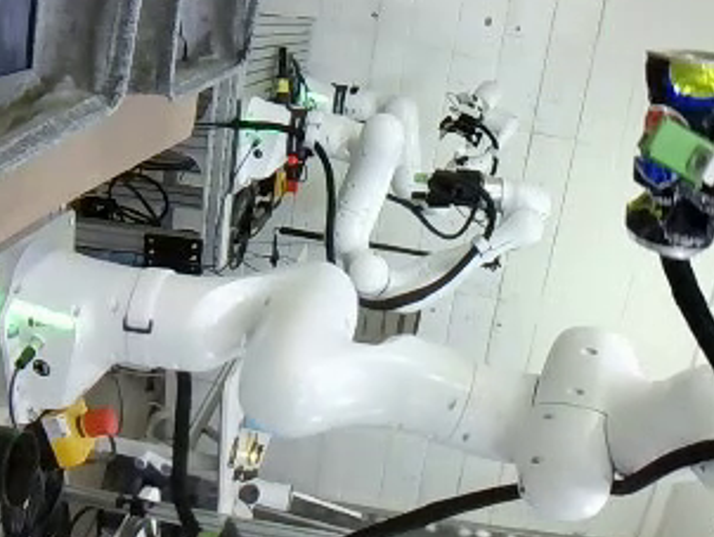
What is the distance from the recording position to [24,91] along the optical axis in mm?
589

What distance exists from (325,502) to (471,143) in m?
2.156

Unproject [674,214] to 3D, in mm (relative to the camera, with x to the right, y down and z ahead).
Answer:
(173, -31, 445)

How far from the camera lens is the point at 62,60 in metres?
0.627

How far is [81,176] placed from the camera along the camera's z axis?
76.6 cm

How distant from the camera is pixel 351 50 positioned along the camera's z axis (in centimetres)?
351.9

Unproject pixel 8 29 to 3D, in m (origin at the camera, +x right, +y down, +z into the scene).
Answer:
(-0.247, -0.169, 0.558)

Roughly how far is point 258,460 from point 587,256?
1894 millimetres

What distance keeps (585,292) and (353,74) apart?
1399 millimetres

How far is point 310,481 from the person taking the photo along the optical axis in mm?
4159

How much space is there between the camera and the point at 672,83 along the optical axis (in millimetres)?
416

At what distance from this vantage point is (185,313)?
0.926 m

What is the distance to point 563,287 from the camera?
3.740 metres

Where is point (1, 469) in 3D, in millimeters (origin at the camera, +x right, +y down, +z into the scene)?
(-371, 201, 820)

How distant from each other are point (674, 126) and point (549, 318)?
3465mm

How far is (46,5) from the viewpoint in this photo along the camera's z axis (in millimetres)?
599
